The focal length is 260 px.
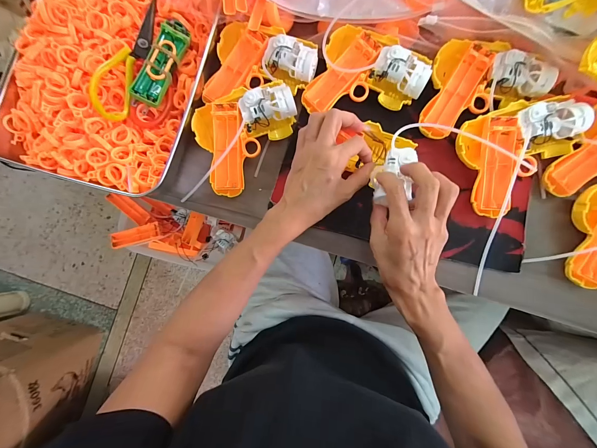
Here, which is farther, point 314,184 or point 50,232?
point 50,232

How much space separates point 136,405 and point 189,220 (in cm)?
38.3

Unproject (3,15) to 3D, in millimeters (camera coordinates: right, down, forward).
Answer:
(-610, -431, 547)

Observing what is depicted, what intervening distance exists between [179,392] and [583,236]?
1.600 ft

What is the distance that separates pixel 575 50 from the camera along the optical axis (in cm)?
30.4

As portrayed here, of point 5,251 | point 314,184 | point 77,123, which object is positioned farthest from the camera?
point 5,251

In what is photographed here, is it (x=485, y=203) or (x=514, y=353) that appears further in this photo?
(x=514, y=353)

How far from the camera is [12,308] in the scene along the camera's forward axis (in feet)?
3.361

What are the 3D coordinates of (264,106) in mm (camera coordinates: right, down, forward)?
(-42, -147, 331)

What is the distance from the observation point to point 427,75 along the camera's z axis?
0.323m

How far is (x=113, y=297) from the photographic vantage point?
1.066 meters

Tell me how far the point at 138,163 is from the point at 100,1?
0.738ft

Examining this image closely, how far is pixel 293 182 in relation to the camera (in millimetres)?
309

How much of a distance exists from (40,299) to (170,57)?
4.110 feet

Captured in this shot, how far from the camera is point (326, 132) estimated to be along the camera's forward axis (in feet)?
0.954

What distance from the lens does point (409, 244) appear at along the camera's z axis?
26.2cm

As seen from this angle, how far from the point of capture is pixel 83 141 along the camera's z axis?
0.323m

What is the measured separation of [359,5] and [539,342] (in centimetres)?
58.8

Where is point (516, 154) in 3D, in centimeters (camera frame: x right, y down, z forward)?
(25.8, -8.3, 31.4)

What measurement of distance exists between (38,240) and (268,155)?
50.63 inches

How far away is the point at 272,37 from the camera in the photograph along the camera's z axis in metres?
0.344

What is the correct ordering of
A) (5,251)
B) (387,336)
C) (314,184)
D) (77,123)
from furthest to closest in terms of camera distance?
1. (5,251)
2. (387,336)
3. (77,123)
4. (314,184)

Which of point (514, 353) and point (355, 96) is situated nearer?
point (355, 96)
